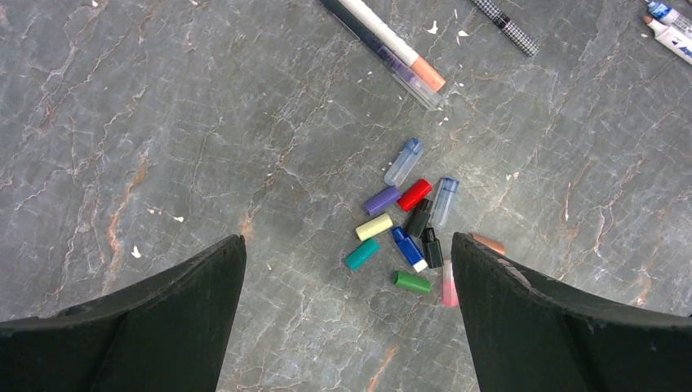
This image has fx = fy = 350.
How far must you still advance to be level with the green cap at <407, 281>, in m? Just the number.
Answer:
0.054
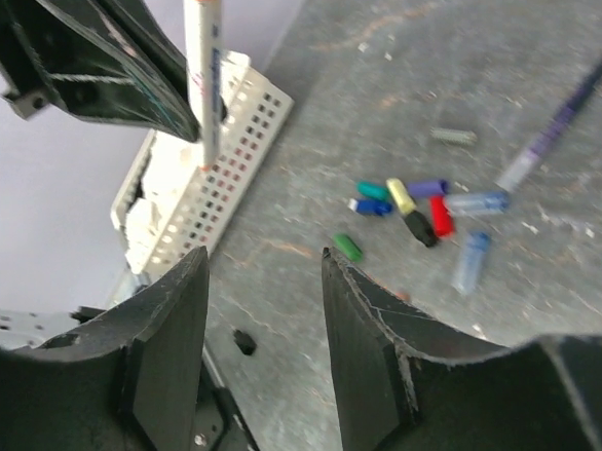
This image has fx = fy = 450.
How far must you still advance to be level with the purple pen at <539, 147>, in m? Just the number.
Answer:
0.138
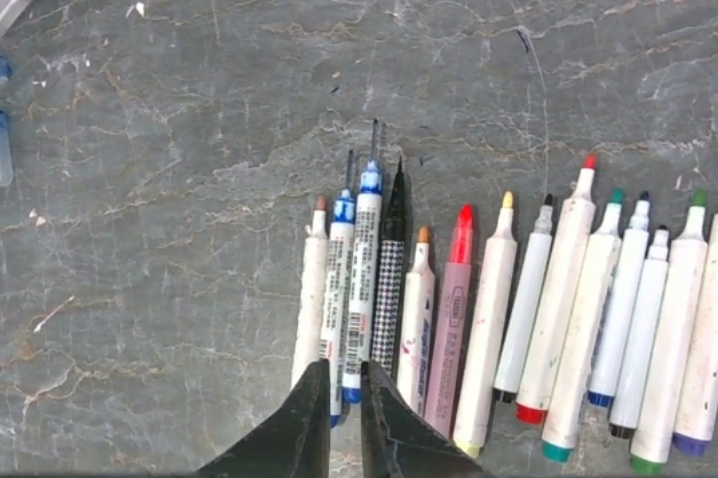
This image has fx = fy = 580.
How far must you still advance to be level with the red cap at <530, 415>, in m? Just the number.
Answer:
0.034
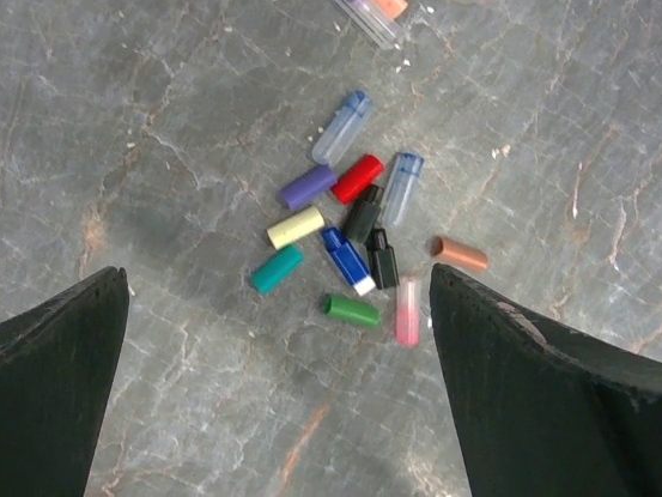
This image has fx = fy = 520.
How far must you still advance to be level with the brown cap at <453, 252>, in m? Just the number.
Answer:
0.088
